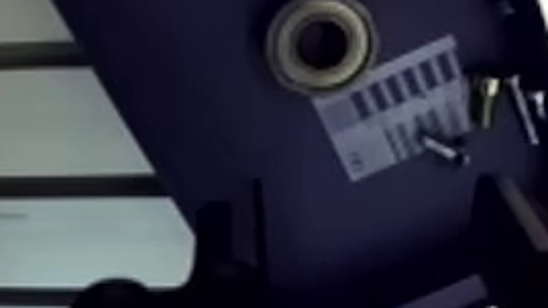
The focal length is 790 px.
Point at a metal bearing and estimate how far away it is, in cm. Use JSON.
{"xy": [322, 35], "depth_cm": 23.9}
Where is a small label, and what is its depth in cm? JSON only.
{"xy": [408, 100], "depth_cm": 25.2}
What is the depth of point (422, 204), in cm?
27.0
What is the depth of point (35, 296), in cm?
29.8
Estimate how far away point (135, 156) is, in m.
0.268
